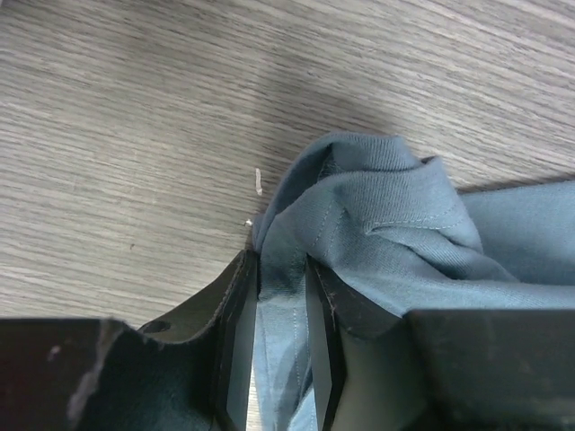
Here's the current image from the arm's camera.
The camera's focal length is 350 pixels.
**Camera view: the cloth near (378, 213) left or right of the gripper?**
right

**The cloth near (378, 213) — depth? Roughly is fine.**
0.14 m

